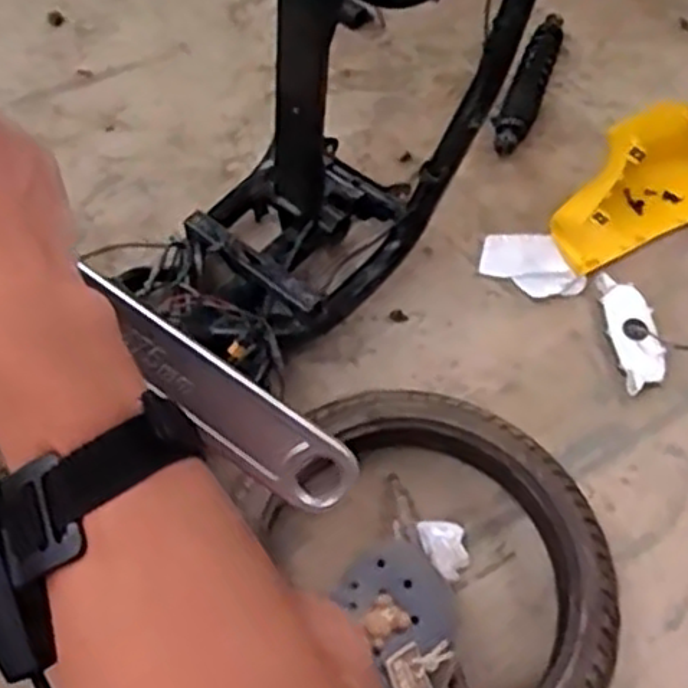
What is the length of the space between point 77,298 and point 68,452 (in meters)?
0.061

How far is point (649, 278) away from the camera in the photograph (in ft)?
3.505

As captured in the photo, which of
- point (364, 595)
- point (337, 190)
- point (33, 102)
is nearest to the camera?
point (364, 595)

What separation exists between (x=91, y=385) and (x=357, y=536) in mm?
597

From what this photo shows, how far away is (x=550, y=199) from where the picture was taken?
3.851 feet

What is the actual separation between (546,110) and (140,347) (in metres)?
0.943

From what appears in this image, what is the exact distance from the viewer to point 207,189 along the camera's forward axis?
3.528ft

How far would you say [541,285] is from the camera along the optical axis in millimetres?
1064

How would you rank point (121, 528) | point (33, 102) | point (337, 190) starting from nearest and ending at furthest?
1. point (121, 528)
2. point (337, 190)
3. point (33, 102)

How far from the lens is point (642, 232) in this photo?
43.62 inches

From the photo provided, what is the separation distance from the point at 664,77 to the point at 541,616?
0.824 m

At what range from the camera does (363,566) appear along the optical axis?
0.777 meters

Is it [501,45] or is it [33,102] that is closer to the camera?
[501,45]

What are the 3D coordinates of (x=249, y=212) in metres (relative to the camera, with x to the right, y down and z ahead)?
(-0.114, -0.159, 1.066)

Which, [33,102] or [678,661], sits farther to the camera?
[33,102]

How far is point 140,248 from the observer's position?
99.8 centimetres

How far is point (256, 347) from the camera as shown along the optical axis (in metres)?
0.931

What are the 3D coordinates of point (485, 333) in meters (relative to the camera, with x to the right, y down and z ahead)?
(0.161, -0.014, 1.030)

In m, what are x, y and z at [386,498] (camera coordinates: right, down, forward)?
(0.042, 0.152, 0.906)

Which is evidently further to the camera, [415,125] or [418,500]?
[415,125]

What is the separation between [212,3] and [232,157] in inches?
13.08

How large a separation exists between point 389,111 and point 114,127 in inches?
14.56

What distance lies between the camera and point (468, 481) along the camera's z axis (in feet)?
3.109
